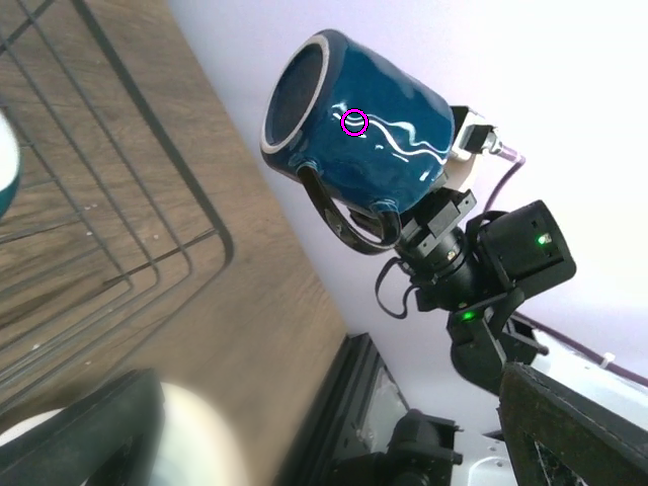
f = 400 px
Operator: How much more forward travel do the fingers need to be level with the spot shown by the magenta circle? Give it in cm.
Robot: 13.3 cm
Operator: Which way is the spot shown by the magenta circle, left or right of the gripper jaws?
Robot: right
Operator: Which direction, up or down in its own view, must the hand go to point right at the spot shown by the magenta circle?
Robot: up
